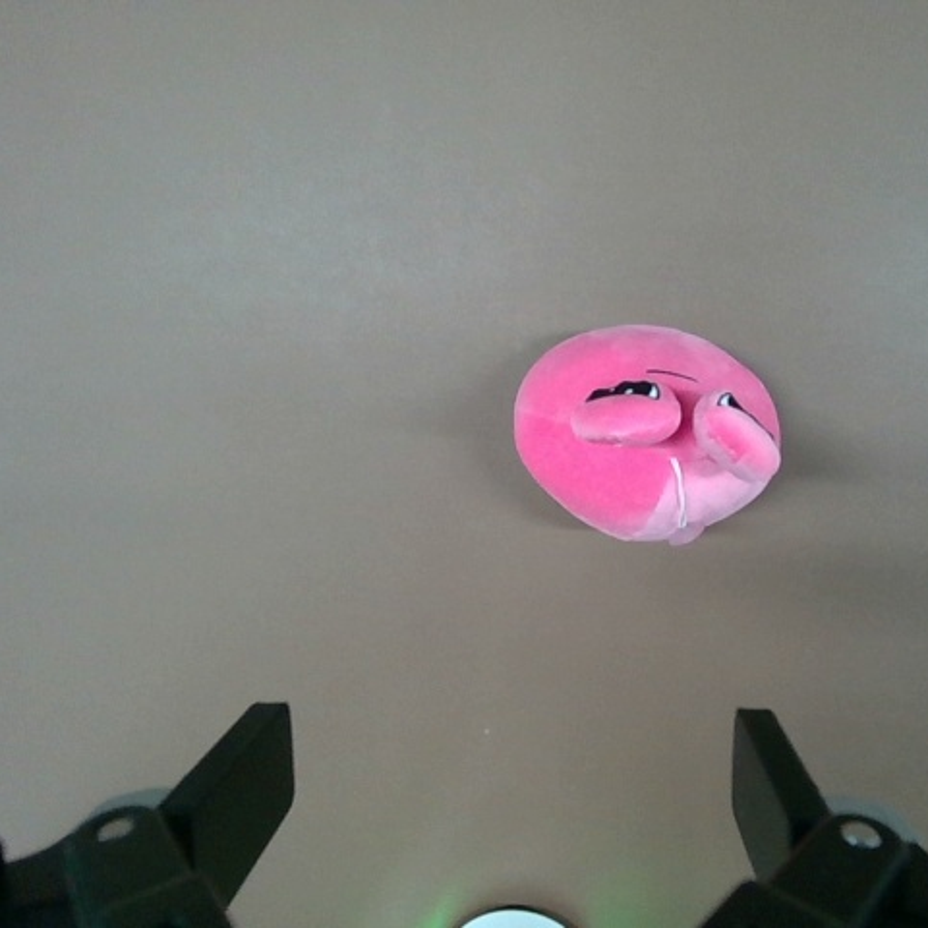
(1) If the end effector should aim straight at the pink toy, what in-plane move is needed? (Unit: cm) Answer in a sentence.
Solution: Relative to where the gripper currently aims, the pink toy lies 5.8cm to the right and 6.3cm up.
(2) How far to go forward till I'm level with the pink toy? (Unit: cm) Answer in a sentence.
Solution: Measured along the approach axis, the fingertips are short of the pink toy by 26.8cm.
